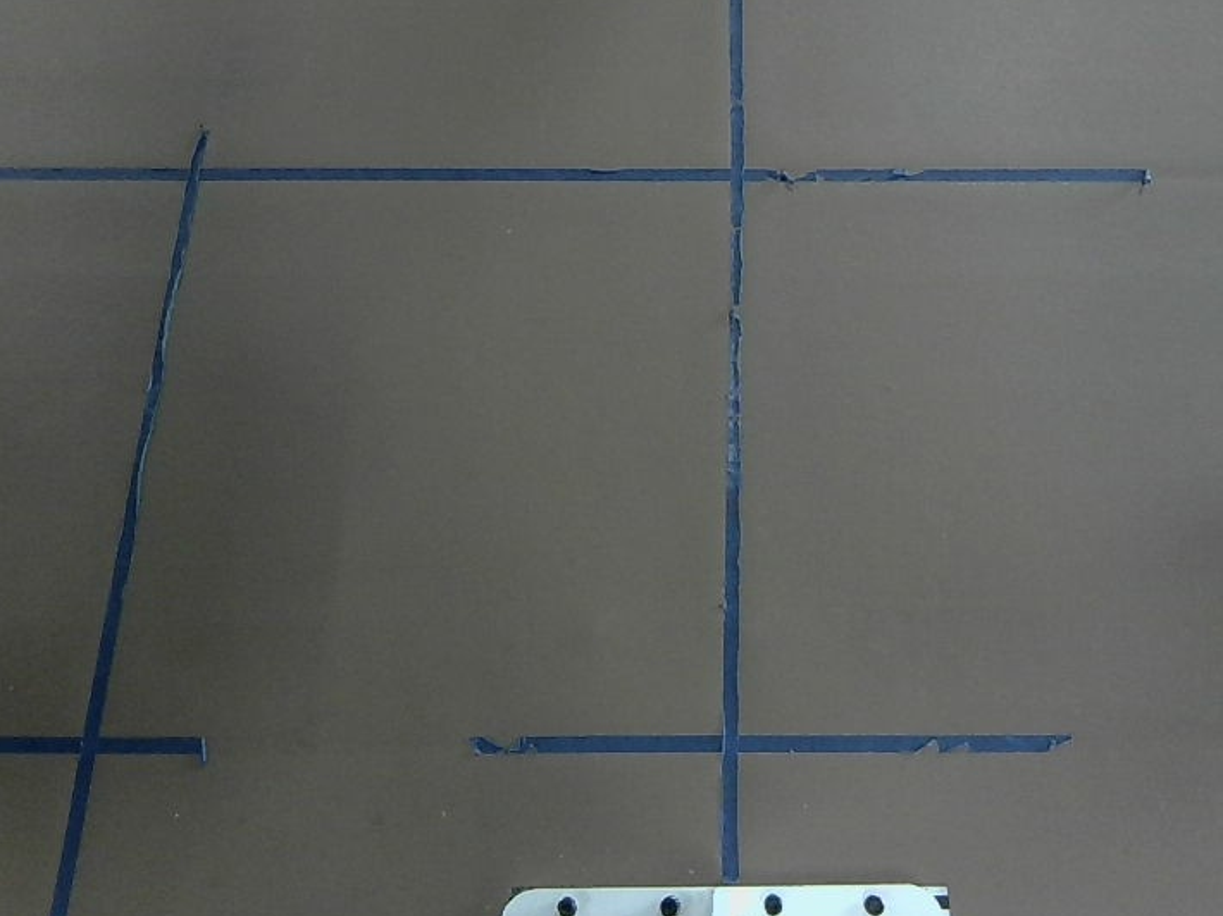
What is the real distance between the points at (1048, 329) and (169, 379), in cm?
61.6
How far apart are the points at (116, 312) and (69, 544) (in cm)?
16.5
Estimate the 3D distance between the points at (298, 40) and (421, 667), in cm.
49.1
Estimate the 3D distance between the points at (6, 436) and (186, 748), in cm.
25.4
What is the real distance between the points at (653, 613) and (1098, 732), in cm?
29.2
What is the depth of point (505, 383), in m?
0.844
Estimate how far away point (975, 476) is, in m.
0.819
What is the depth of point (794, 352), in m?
0.852
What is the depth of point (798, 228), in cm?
88.7
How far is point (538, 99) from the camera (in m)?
0.925
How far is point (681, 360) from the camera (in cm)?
84.9
